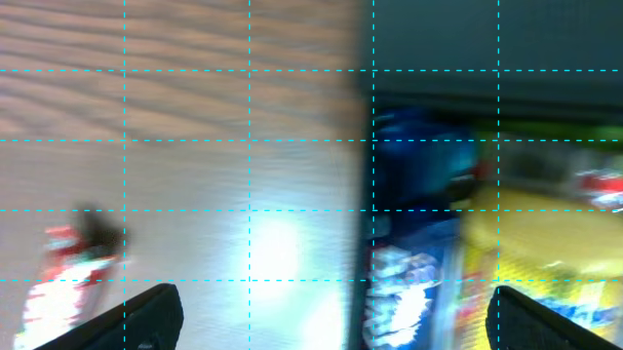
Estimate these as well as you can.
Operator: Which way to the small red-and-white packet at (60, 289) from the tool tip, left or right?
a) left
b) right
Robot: a
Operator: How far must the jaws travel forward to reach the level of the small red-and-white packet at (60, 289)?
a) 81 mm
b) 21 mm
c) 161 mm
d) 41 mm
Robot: a
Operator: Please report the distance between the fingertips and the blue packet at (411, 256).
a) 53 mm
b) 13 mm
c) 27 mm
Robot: a
